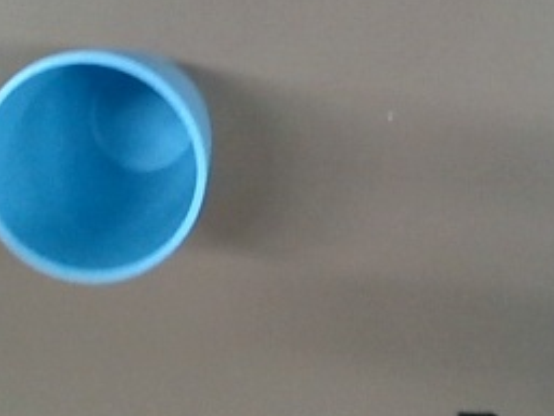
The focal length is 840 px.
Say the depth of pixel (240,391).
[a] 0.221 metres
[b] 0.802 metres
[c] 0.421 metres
[c]

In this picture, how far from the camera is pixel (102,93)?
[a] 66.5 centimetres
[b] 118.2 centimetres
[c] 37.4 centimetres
[c]

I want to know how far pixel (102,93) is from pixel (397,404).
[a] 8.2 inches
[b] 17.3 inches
[a]

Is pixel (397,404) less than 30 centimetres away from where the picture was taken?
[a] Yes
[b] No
[b]

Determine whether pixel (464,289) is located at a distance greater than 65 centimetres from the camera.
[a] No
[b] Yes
[a]

